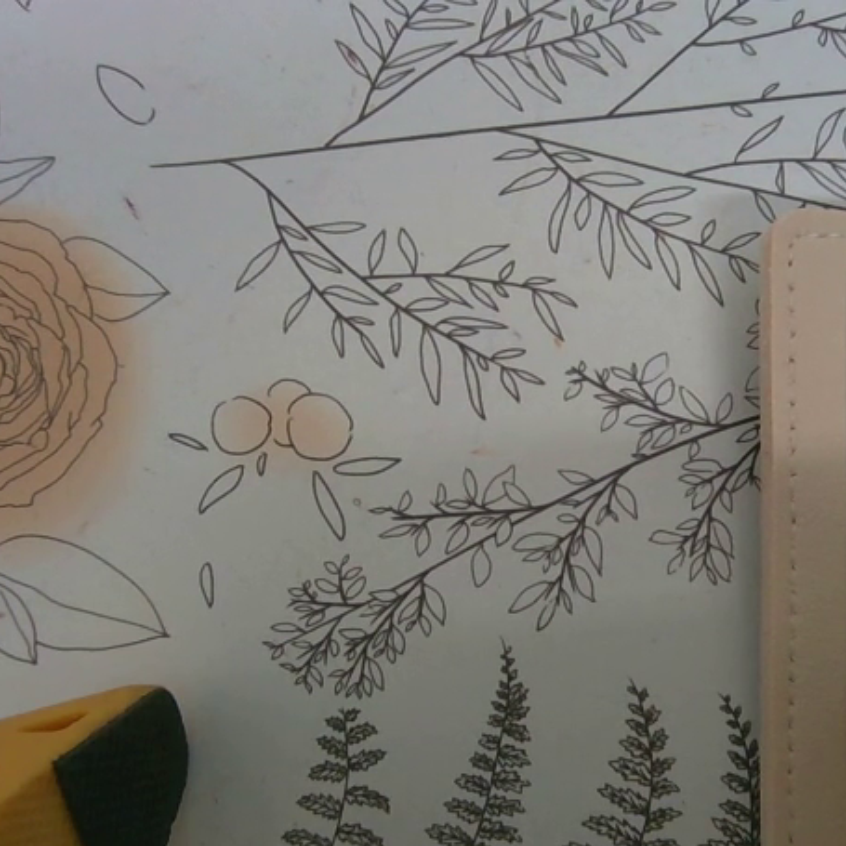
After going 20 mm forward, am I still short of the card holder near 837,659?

nope

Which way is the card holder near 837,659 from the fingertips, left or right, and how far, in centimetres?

Maybe 4.1 cm right.

